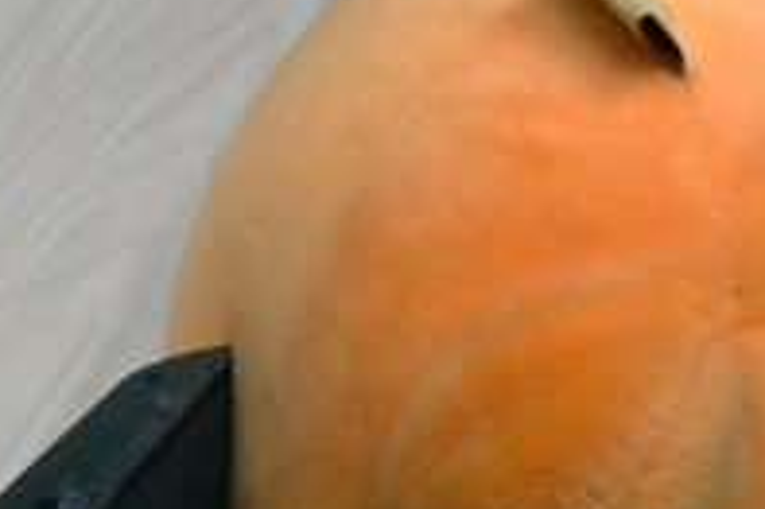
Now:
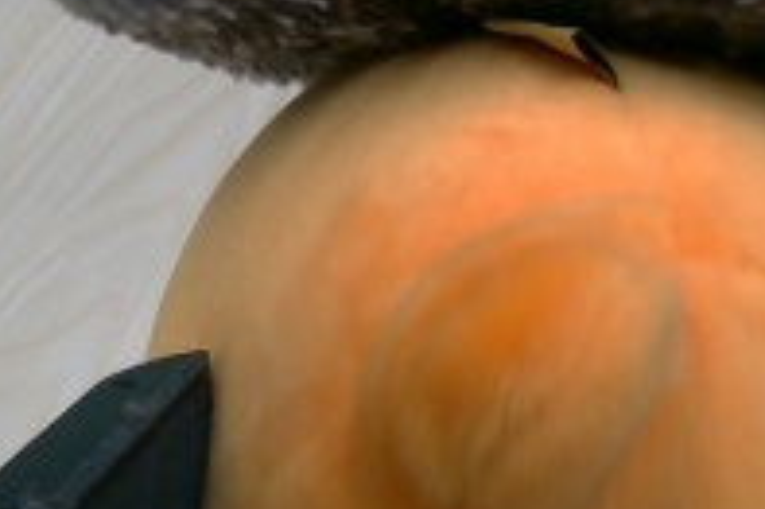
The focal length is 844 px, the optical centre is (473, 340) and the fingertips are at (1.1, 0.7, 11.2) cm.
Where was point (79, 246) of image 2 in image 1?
[115, 181]
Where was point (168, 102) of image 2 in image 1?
[204, 39]
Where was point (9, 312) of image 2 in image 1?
[46, 245]
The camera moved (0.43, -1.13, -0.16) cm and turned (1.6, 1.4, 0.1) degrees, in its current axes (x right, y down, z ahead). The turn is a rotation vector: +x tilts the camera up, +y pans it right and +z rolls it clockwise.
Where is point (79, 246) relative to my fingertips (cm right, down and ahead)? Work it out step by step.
Match in image 1: (115, 181)
Lens distortion: small
With the camera's turn undone = (115, 181) rotated by (-1.6, -1.4, -0.1) degrees = (92, 204)
Shift in y = 204 - 246 = -42 px
Pixels from centre = 204 - 340 = -136 px
Depth = (focal length * move down - pixels from centre * move ahead) / shift = (844 * (-1.13) - (-136) * (-0.16)) / (-42) = (-953.72 - 21.76) / (-42) = -975.48 / (-42) = 23.2 cm
Right of the camera = (x - centre x) * depth / focal length = (79 - 473) * 23.2 / 844 = -10.8 cm
Down from the camera = (y - centre y) * depth / focal length = (246 - 340) * 23.2 / 844 = -2.6 cm
Offset = (right, down, depth) - fingertips = (-10.8, -2.6, 23.2) - (1.1, 0.7, 11.2) = (-11.9, -3.3, 12.0) cm
Between the fingers? no
